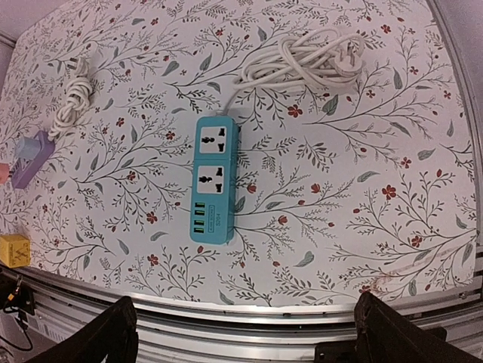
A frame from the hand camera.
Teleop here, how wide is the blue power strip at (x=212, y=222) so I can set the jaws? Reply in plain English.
Side to side, the width of the blue power strip at (x=212, y=222) is about 5.3cm.
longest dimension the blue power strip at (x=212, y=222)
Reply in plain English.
The physical length of the blue power strip at (x=212, y=222) comes to roughly 15.7cm.
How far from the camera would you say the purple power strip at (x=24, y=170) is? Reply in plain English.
In camera coordinates, the purple power strip at (x=24, y=170) has a depth of 40.8cm.
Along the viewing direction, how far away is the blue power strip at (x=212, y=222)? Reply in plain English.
The range from the camera to the blue power strip at (x=212, y=222) is 30.7cm.
